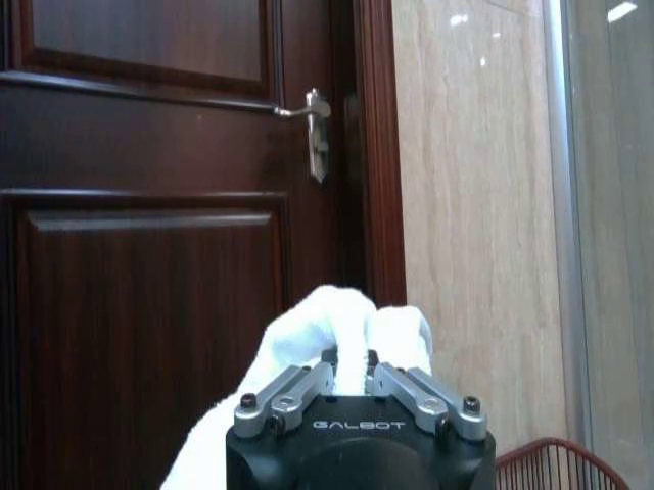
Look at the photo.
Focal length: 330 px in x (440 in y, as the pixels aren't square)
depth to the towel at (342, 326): 212 millimetres
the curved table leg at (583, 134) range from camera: Not in the image
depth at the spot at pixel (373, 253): 619 millimetres
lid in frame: No
